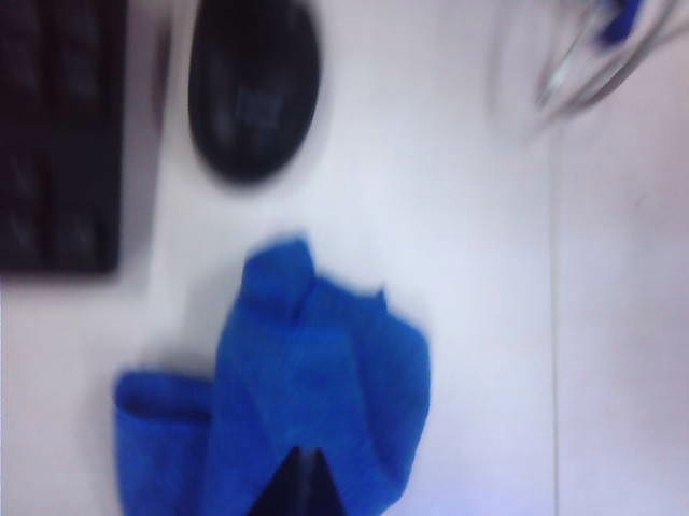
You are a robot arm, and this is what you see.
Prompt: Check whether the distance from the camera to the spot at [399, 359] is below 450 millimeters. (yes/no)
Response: Yes.

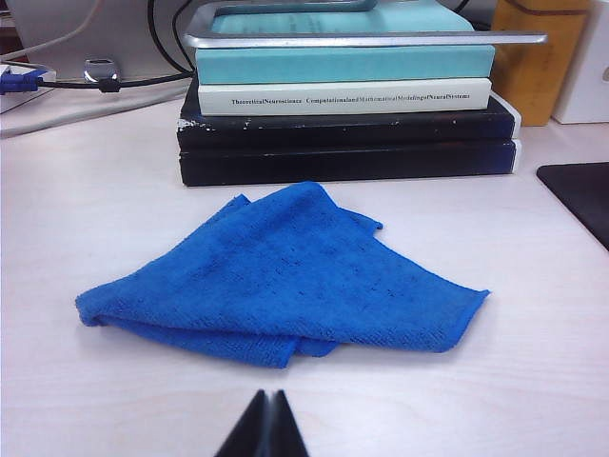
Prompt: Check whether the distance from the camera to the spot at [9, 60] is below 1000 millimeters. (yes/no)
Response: Yes.

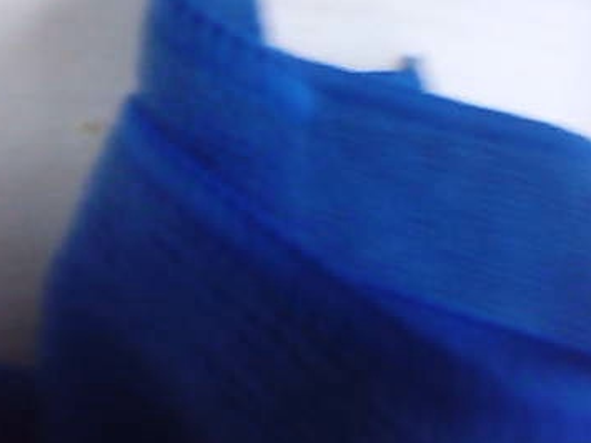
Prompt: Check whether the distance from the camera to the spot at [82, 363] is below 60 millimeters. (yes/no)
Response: No.

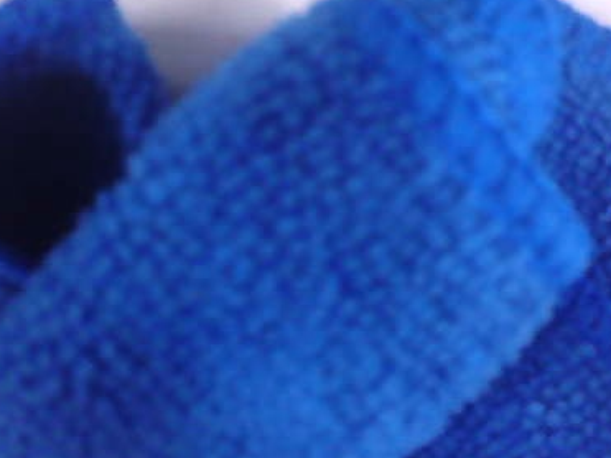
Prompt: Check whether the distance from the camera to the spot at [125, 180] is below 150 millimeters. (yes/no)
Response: Yes.

